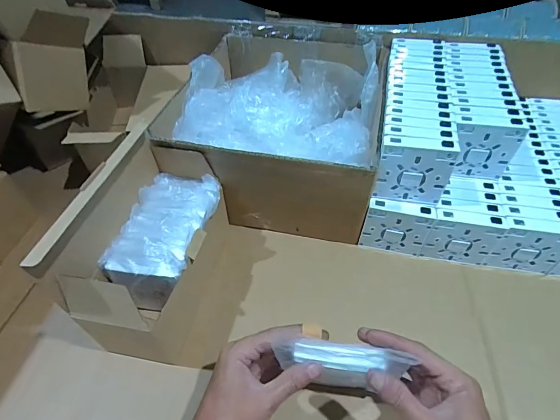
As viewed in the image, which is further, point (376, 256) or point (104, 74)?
point (104, 74)

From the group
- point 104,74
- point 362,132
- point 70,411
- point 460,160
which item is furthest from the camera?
point 104,74

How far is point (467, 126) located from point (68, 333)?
56.5 centimetres

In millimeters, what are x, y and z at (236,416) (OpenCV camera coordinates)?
(-37, 175, 290)

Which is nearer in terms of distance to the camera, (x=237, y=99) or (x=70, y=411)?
(x=70, y=411)

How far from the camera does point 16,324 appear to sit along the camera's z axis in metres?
0.439

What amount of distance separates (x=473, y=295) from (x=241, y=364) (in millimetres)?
332

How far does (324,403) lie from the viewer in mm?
373

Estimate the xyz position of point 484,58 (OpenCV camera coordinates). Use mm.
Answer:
(319, -237, 534)

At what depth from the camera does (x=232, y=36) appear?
24.82 inches

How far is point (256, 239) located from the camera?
0.524 metres

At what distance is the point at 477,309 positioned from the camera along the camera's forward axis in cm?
45.1

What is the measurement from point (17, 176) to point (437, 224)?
0.698 meters

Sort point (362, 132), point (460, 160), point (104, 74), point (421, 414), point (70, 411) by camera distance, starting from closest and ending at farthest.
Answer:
point (421, 414) < point (70, 411) < point (460, 160) < point (362, 132) < point (104, 74)

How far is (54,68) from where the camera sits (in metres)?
0.516

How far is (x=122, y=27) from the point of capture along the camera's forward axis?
0.637m

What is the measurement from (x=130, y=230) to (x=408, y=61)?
46.9 cm

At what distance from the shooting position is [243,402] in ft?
0.965

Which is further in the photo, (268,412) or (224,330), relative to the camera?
(224,330)

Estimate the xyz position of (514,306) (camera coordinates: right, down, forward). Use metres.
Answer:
(0.321, 0.133, 0.468)

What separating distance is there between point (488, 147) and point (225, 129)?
0.362 meters

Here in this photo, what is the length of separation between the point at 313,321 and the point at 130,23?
24.45 inches

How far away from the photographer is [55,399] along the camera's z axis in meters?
0.381
